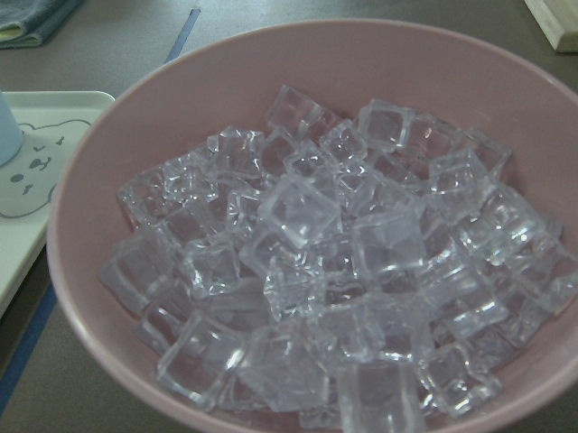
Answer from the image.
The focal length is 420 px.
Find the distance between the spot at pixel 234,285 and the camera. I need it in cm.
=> 16.6
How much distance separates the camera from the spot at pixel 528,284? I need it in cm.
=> 15.0
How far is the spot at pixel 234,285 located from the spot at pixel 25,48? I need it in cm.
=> 42.9
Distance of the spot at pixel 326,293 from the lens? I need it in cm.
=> 16.0
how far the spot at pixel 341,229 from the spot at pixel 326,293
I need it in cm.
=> 2.9
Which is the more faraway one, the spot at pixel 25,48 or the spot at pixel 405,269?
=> spot at pixel 25,48
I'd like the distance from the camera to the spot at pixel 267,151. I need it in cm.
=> 20.9
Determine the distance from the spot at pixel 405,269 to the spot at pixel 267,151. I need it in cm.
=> 9.0
